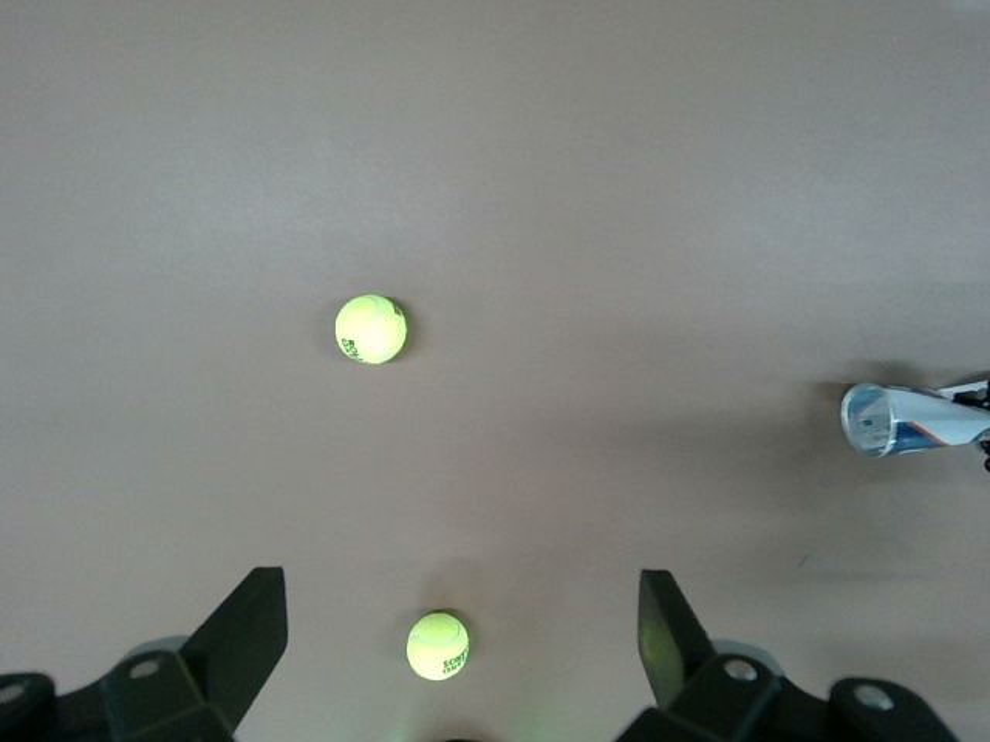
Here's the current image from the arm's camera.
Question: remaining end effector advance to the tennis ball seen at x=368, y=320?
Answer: Looks like 41.1 centimeters.

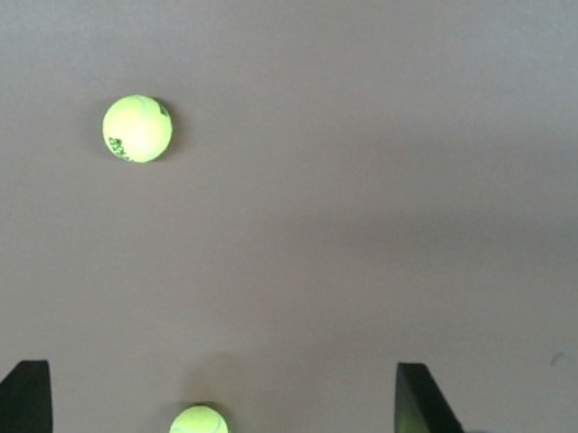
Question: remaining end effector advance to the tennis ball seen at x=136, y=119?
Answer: Looks like 41.2 centimeters.

